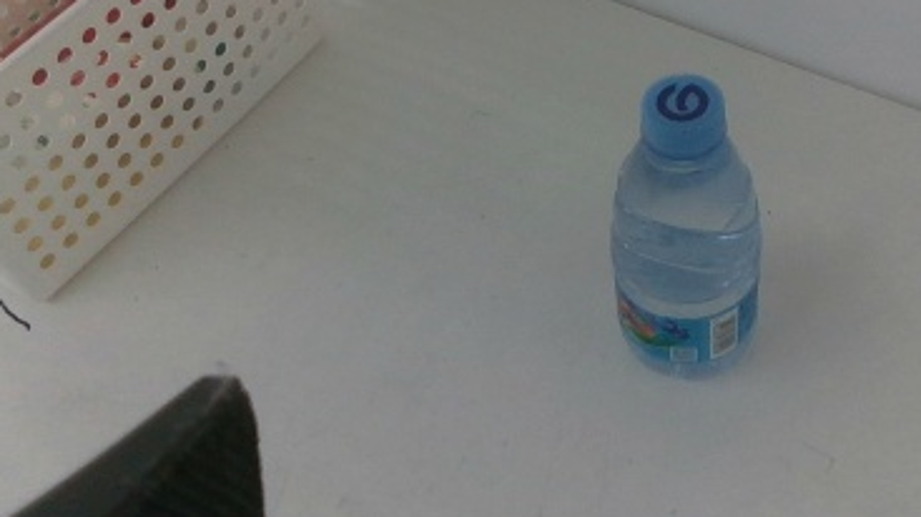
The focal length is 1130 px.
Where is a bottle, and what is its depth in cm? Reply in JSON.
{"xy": [683, 189], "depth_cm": 43.2}
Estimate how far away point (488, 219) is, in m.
0.59
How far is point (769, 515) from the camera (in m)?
0.50
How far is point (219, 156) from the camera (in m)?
0.64
